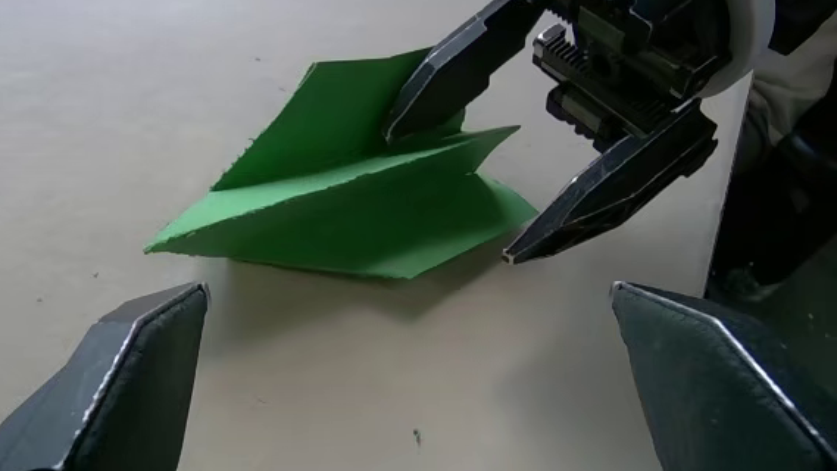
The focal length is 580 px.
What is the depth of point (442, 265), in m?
0.211
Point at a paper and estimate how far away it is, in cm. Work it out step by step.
Pixel: (318, 196)
Opposite edges: (320, 64), (345, 273)
Apparent span = √((345 − 320)² + (273 − 64)²) = 210 px
Physical span ≈ 7.0 cm
Depth = focal length × physical span / apparent span = 580 × 7.0 / 210 = 19.3 cm
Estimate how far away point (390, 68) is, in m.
0.208
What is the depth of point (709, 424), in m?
0.075
